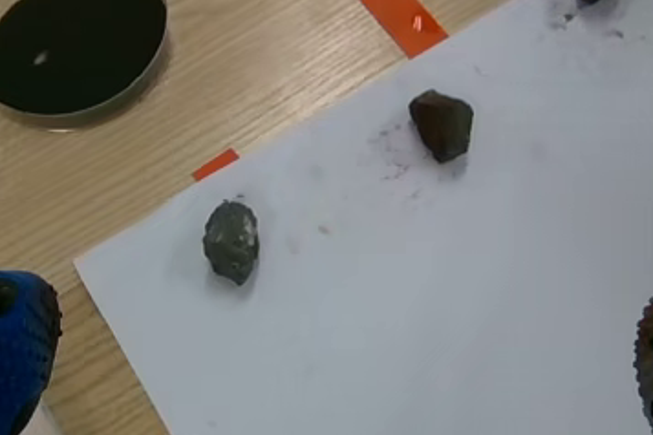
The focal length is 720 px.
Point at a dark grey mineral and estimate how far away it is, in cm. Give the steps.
Location: (233, 229)
Opposite edges: (231, 201), (231, 280)
Span in the image = 280 - 201 = 79 px
Real span: about 2.8 cm
Depth = focal length * real span / span in the image = 720 * 2.8 / 79 = 25.5 cm
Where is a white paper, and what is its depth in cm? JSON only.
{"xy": [403, 417], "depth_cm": 25.1}
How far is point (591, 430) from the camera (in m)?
0.246
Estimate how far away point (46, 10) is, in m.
0.309
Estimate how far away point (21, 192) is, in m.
0.287
